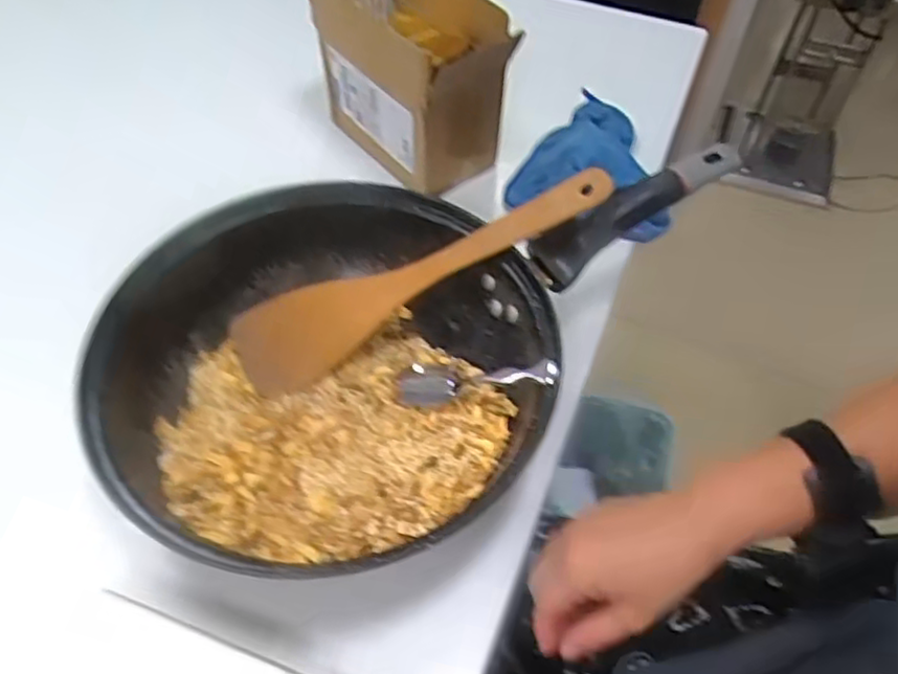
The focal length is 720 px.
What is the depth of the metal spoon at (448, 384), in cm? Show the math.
Edge pixels: (396, 386), (559, 380)
Actual size across the view ≈ 12.0 cm
Size in pixels = √((559 − 396)² + (386 − 380)²) = 163 px
Distance = focal length × actual size ÷ size in pixels = 720 × 12.0 ÷ 163 = 53.0 cm
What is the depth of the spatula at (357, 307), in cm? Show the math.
Edge pixels: (243, 365), (613, 181)
Actual size across the view ≈ 32.2 cm
Size in pixels = √((613 − 243)² + (365 − 181)²) = 413 px
Distance = focal length × actual size ÷ size in pixels = 720 × 32.2 ÷ 413 = 56.1 cm
